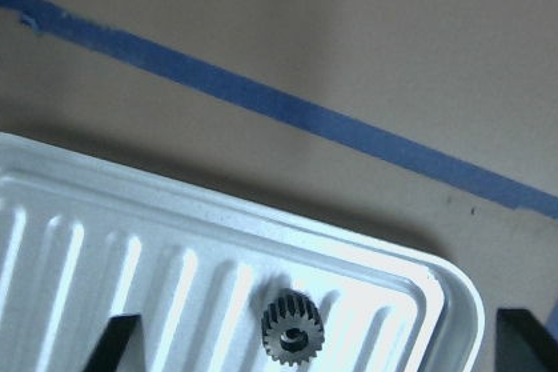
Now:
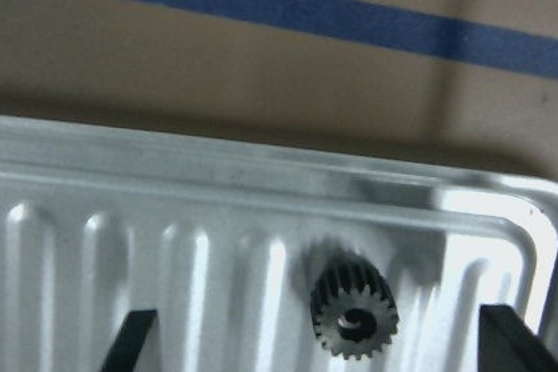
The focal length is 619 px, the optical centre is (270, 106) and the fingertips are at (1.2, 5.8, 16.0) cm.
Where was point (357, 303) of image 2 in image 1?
[297, 324]
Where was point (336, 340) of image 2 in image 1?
[277, 349]
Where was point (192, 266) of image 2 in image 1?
[179, 279]
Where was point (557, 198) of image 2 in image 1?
[447, 270]
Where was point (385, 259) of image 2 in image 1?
[320, 295]
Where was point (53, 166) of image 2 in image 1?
[91, 189]
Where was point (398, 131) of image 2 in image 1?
[345, 205]
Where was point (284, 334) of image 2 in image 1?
[237, 340]
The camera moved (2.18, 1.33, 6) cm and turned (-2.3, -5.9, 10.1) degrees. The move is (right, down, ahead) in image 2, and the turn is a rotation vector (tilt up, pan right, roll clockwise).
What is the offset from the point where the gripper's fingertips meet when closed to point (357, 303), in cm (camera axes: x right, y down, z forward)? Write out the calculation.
Same point in image 1: (297, 324)
Lens distortion: small
Without the rotation = (297, 324) rotated by (2.3, 5.9, -10.1) degrees = (396, 285)
Shift in x = 396 - 357 = 39 px
Pixels from centre = 396 - 270 = 126 px
Depth = (focal length * move right - pixels from centre * move ahead) / shift = (619 * 2.18 - 126 * 6) / 39 = (1349.42 - 756) / 39 = 593.42 / 39 = 15.2 cm
Right of the camera = (x - centre x) * depth / focal length = (357 - 270) * 15.2 / 619 = 2.1 cm
Down from the camera = (y - centre y) * depth / focal length = (303 - 106) * 15.2 / 619 = 4.8 cm
From the fingertips = (right, down, depth) - fingertips = (2.1, 4.8, 15.2) - (1.2, 5.8, 16.0) = (0.9, -1.0, -0.8) cm
If I closed now, would that point be between the fingertips? yes
